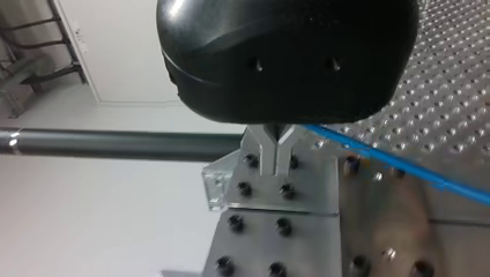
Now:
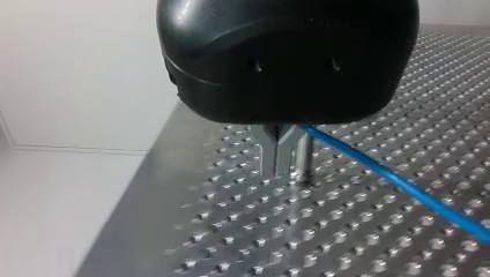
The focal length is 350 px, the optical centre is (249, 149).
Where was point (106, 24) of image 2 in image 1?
out of view
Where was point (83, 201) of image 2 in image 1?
hidden
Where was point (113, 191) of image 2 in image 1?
hidden
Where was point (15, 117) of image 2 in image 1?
[100, 76]
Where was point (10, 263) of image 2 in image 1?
[115, 192]
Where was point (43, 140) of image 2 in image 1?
[124, 96]
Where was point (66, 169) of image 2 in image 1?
[147, 119]
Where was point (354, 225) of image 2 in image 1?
[424, 71]
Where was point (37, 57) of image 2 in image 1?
[118, 20]
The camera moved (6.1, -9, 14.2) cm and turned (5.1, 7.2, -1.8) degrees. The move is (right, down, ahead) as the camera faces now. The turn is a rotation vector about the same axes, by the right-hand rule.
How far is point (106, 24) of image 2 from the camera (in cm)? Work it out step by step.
Match in image 1: out of view, so can't triangulate
Estimated depth ≈ 116.3 cm
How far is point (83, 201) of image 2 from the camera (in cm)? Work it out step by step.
Match in image 1: hidden, so can't triangulate
Estimated depth ≈ 122.9 cm
